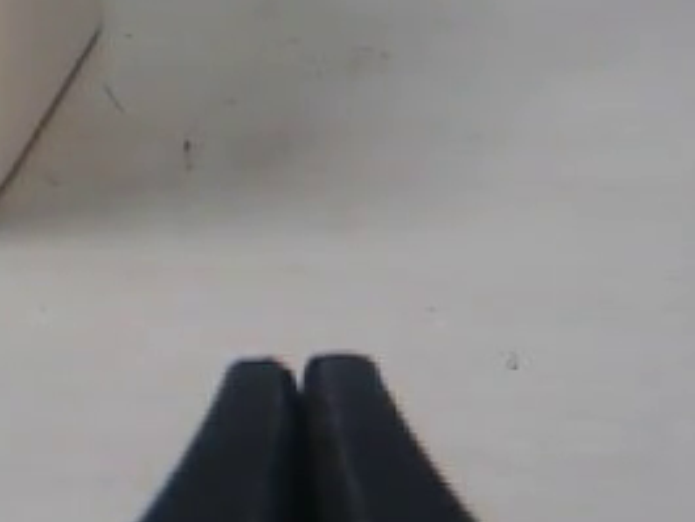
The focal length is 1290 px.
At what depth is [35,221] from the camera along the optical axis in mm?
505

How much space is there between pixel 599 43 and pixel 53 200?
27.8 cm

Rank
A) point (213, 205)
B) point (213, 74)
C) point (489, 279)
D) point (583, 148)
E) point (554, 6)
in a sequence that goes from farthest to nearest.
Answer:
point (554, 6), point (213, 74), point (583, 148), point (213, 205), point (489, 279)

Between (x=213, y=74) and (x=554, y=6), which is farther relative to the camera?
(x=554, y=6)

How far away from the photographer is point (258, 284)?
47.2 centimetres

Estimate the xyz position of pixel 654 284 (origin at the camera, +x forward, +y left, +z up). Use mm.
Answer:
(470, -109, -8)

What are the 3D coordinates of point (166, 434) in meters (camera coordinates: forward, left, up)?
(0.409, 0.056, -0.053)

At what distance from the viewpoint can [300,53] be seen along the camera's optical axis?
0.624 meters

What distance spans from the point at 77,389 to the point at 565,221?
19.7 cm

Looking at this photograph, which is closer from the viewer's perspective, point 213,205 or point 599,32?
point 213,205

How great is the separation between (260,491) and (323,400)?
0.63 inches

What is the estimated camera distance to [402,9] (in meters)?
0.664

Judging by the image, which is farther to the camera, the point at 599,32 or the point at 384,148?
the point at 599,32

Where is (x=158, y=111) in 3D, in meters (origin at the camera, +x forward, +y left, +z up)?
(0.576, 0.085, 0.067)

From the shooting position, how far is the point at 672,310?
1.502ft

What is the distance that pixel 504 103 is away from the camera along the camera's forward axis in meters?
0.580

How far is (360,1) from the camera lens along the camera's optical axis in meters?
0.671

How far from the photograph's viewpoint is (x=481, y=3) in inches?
26.23

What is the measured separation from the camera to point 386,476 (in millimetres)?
95

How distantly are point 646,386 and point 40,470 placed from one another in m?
0.192

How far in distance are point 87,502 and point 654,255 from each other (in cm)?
22.5

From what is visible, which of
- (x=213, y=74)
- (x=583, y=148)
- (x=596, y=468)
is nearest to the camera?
(x=596, y=468)

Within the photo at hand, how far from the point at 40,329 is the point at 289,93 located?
188 millimetres
